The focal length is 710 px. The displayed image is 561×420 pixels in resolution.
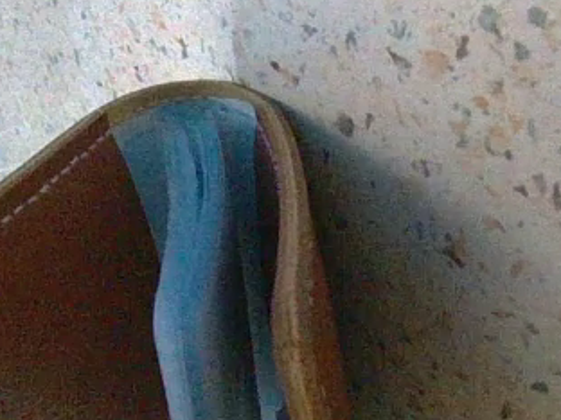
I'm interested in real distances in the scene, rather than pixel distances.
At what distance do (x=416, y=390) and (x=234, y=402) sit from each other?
2.8 cm

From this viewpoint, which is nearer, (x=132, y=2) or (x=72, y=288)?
(x=72, y=288)

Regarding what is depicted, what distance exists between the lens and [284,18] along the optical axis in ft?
0.342

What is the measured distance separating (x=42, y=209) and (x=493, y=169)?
0.056 m

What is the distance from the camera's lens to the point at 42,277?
0.091 metres

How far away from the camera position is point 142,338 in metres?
0.108

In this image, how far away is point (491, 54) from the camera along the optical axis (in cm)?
7.5

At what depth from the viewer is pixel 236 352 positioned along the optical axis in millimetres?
101

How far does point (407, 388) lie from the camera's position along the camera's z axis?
0.107m

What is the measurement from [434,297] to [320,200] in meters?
0.025

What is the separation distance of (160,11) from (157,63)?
0.040 feet

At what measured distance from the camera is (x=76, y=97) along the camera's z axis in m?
0.193

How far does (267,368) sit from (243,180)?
3.0 centimetres

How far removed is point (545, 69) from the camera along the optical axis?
0.070 metres

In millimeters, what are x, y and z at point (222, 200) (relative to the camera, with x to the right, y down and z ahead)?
(-8, -1, 103)

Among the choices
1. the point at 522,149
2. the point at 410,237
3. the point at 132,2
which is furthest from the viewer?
the point at 132,2

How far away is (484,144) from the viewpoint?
3.13 inches

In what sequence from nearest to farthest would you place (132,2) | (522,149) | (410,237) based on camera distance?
(522,149) < (410,237) < (132,2)

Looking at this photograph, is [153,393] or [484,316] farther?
[153,393]

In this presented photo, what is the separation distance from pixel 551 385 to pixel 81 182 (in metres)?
0.067

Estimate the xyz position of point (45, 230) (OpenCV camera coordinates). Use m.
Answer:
(-0.030, 0.003, 0.092)

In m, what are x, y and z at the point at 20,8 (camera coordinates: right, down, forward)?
(-0.072, -0.056, 0.206)

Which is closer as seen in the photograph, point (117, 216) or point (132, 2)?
point (117, 216)
